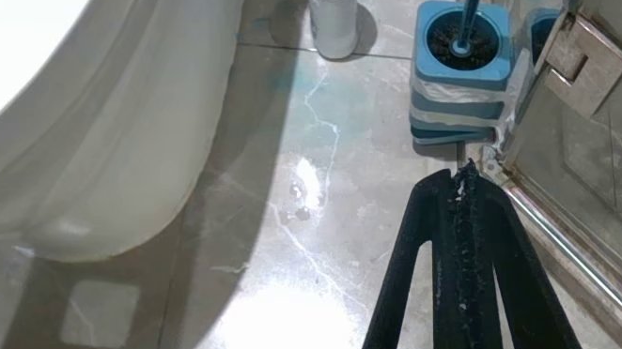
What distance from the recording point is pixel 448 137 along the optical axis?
0.722m

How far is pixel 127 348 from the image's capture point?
703mm

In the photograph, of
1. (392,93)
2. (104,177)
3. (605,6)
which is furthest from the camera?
(392,93)

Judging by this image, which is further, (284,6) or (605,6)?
(284,6)

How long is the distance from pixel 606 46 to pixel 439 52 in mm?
226

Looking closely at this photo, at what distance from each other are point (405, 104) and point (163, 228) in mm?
342

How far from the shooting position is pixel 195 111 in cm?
73.4

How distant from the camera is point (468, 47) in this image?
646 mm

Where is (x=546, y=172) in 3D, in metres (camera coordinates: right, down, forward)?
(0.250, -0.004, 0.626)

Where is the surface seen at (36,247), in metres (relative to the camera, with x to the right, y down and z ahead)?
(-0.304, 0.082, 0.713)

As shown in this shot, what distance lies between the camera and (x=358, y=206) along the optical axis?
0.744 m

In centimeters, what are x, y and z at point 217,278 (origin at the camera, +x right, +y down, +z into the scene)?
(-11.0, 12.1, 72.5)

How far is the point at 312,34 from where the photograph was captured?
2.766ft

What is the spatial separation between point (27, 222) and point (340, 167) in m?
0.381

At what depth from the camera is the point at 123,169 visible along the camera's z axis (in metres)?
0.615

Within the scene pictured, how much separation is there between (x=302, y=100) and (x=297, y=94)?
1.2 cm

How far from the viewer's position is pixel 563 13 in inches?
18.51

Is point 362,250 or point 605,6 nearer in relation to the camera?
point 605,6

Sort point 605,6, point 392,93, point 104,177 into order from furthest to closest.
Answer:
point 392,93, point 104,177, point 605,6

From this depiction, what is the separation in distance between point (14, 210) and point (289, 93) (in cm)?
43.2

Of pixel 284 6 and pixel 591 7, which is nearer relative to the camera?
pixel 591 7

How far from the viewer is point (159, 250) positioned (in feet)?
2.449

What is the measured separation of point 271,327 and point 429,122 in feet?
0.979
